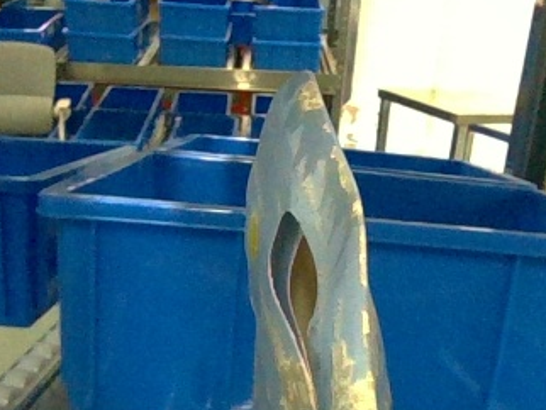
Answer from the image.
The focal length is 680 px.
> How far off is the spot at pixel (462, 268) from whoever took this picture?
Roughly 45.9 cm from the viewpoint.
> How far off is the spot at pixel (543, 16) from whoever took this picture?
Roughly 90.0 cm from the viewpoint.
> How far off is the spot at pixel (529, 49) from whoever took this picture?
Roughly 92.1 cm from the viewpoint.
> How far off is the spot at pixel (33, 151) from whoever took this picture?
Roughly 105.8 cm from the viewpoint.
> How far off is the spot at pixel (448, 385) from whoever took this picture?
Roughly 47.6 cm from the viewpoint.
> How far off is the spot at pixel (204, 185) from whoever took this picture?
Roughly 79.1 cm from the viewpoint.
